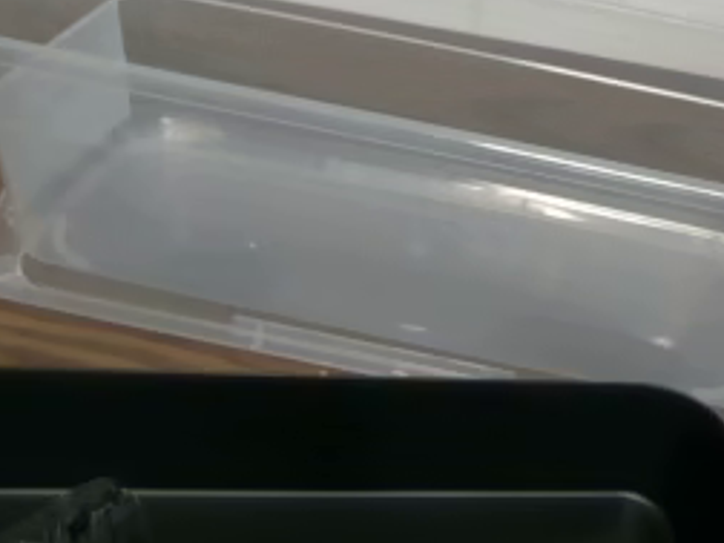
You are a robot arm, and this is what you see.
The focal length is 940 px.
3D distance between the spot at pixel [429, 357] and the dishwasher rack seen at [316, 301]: dishwasher rack not visible
depth at the spot at pixel [280, 119]: 12 in
